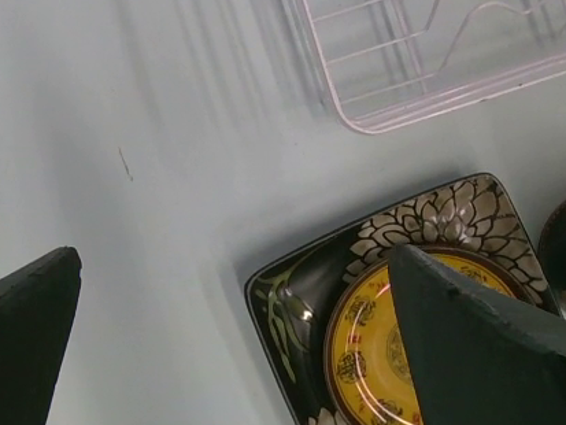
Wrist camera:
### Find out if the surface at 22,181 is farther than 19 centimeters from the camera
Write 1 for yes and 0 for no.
1

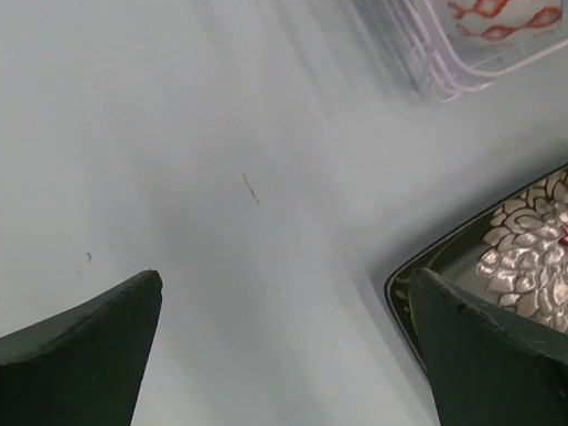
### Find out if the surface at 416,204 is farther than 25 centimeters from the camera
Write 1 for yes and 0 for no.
1

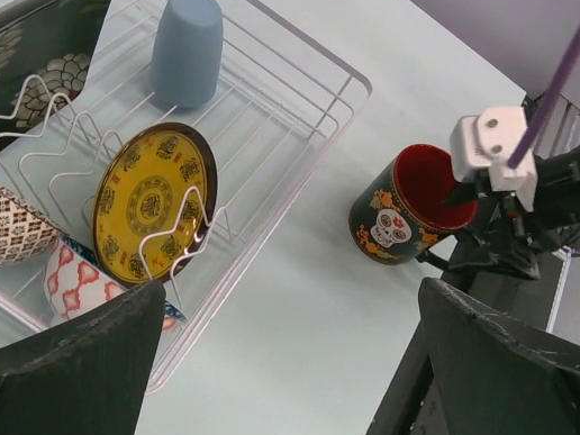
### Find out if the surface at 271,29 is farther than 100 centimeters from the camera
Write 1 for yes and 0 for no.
0

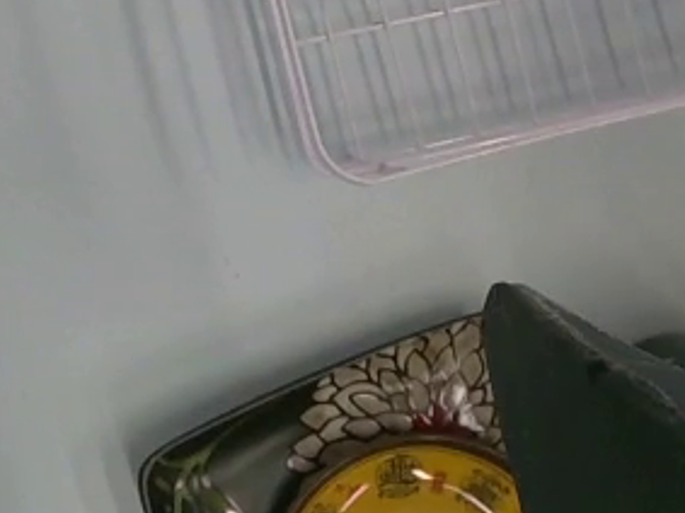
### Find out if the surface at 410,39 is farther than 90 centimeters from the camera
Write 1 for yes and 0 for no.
0

